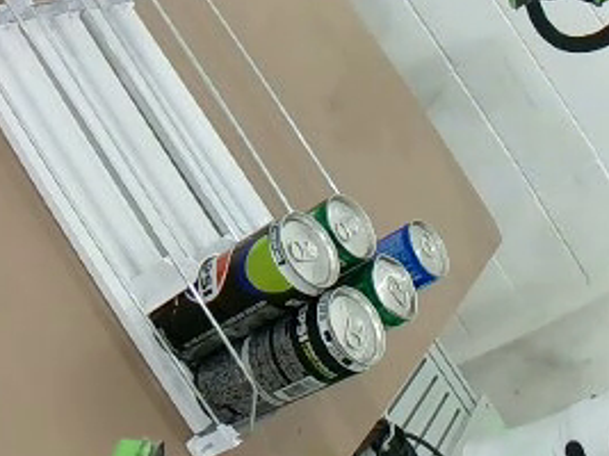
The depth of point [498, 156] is 212 cm.
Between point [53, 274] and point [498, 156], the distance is 173 cm.
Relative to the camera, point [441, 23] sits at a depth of 209 cm.
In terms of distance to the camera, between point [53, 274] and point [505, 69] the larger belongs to point [505, 69].
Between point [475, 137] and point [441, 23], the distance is 31 cm.
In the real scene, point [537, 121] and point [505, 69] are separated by 16 cm, point to point.
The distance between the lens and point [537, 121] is 204 cm.
